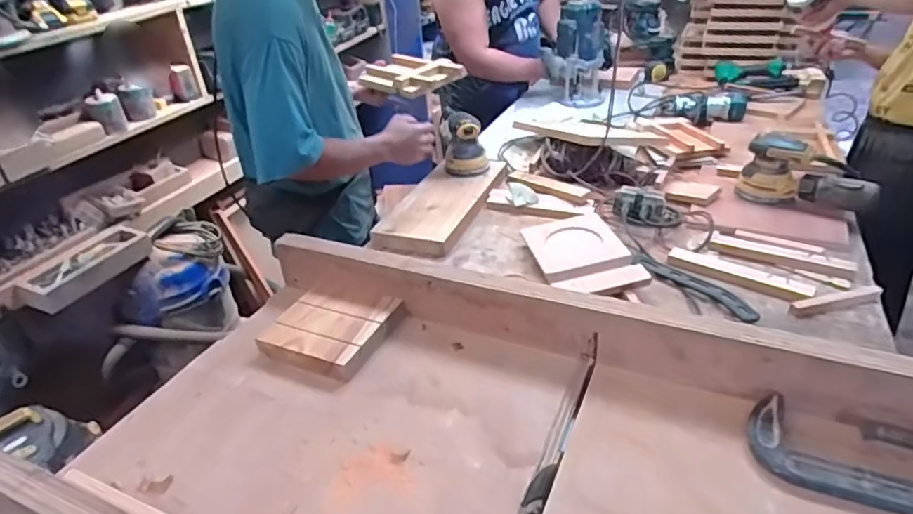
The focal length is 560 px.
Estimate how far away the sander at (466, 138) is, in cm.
141.0
